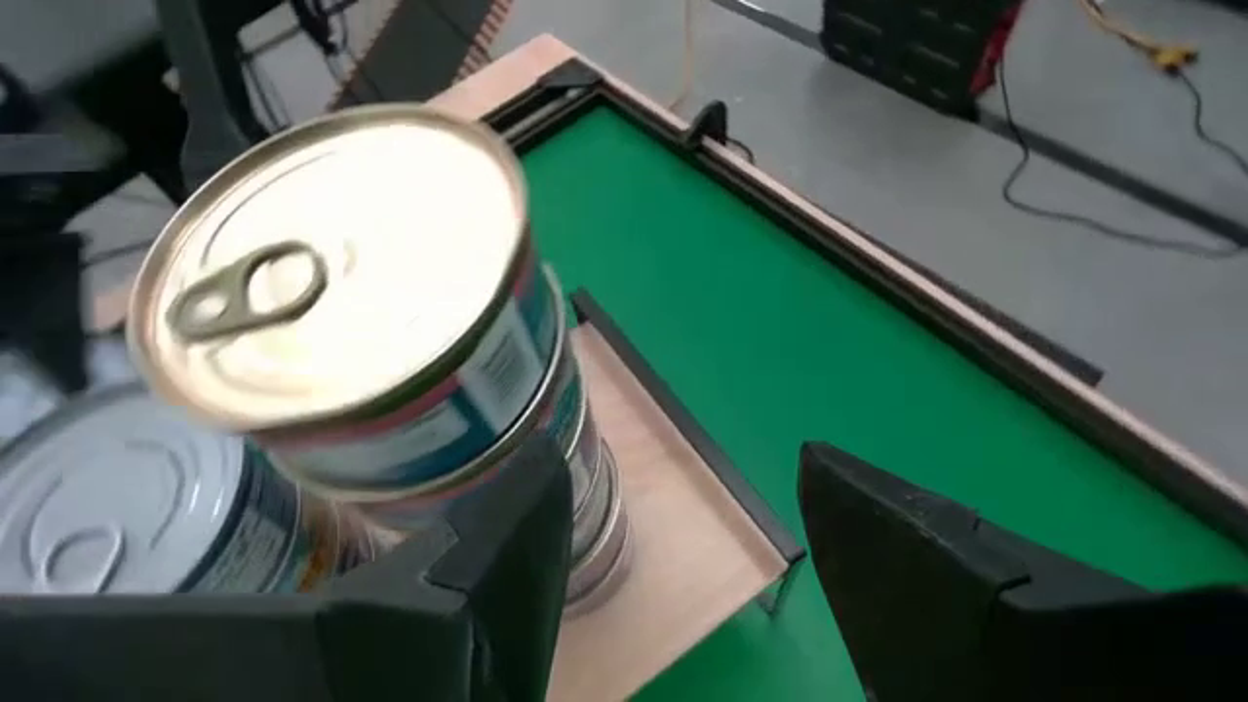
depth from camera for the silver lid @ (119, 476)
[A] 89 mm
[B] 181 mm
[B] 181 mm
Planning a pinch grasp on the can @ (344, 314): how wide is it?
[A] 91 mm
[B] 169 mm
[A] 91 mm
Roughly how far is the silver lid @ (119, 476) from the dark strip @ (587, 309) in the actual scene?
[A] 1120 mm
[B] 119 mm
[C] 531 mm
[D] 252 mm
[D] 252 mm
